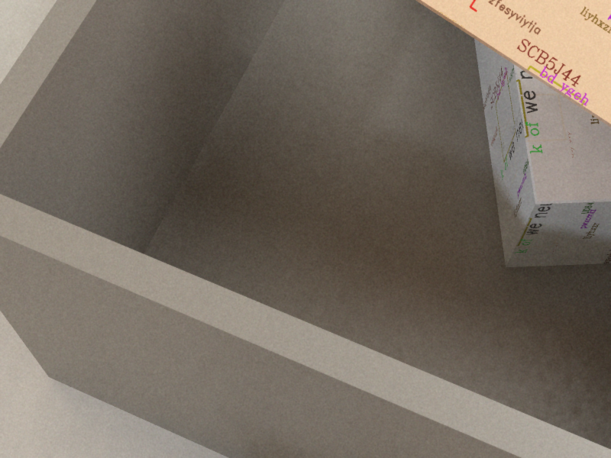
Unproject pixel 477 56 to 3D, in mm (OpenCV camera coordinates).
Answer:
(86, -86, 518)

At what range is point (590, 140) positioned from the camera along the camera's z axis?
0.425 m

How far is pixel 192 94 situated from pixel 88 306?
0.519 feet

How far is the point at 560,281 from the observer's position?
0.469m

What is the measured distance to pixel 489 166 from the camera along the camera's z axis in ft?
1.621

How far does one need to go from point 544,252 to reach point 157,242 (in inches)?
6.86

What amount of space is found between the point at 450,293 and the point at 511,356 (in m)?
0.038

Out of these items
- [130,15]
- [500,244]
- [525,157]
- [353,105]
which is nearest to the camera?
[130,15]

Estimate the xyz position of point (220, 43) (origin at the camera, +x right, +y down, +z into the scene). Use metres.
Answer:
(-0.038, -0.083, 0.462)

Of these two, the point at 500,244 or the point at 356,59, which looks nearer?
the point at 500,244

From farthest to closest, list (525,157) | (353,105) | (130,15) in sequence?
(353,105) > (525,157) > (130,15)

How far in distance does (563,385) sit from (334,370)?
203 millimetres

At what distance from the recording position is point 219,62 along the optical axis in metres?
0.471

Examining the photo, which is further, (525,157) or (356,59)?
(356,59)

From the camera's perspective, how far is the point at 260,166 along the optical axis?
49.3 cm

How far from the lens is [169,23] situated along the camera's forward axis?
39.5 cm

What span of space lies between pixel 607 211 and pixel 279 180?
15.2 centimetres

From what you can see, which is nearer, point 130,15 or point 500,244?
point 130,15

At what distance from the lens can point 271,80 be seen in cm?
51.4

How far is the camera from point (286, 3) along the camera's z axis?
53.4 centimetres

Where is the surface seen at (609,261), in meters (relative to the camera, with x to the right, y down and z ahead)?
(0.138, 0.015, 0.470)

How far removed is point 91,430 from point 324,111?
18.7 centimetres

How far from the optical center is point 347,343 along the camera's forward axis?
280mm
